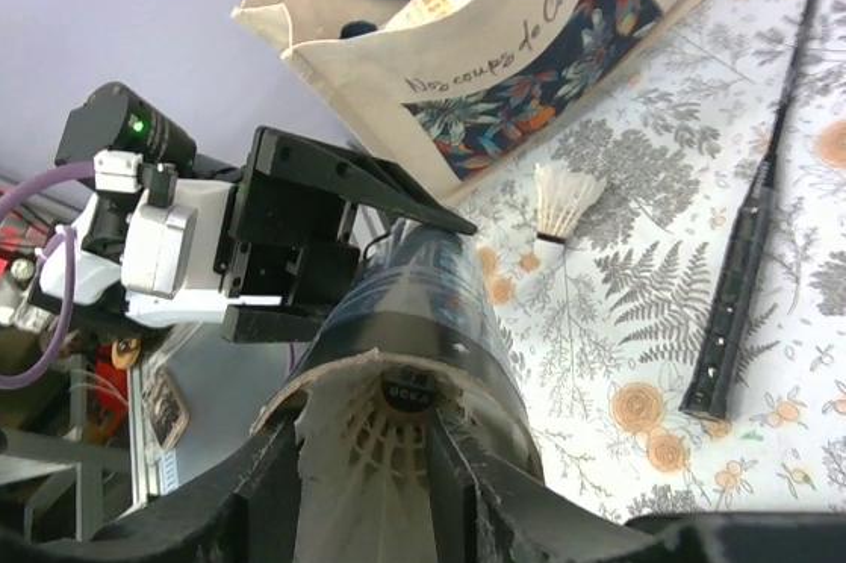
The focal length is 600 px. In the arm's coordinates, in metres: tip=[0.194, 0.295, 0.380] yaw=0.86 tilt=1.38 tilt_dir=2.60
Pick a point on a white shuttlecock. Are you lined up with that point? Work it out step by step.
White shuttlecock: at (385, 475)
Going straight down, the gripper lands at: (360, 422)
Error right in the image ≈ -0.009 m (as if seen from straight overhead; perspective puts the point's pixel right of the landing spot)
Error up in the image ≈ -0.009 m
Image right, in the arm's axes = (cos(yaw), sin(yaw)) = (cos(0.86), sin(0.86)) = (0.652, 0.758)
Image up, in the arm's axes = (-sin(yaw), cos(yaw)) = (-0.758, 0.652)
Move = error right * image right + error up * image up = -0.009 * (0.652, 0.758) + (-0.009) * (-0.758, 0.652) = (0.001, -0.013) m
New position = tip + move = (0.194, 0.295) + (0.001, -0.013) = (0.195, 0.282) m
Distance to move = sqrt(0.001^2 + (-0.013)^2) = 0.013 m
Lined up (within 0.02 m)? 0.013 < 0.02, so yes
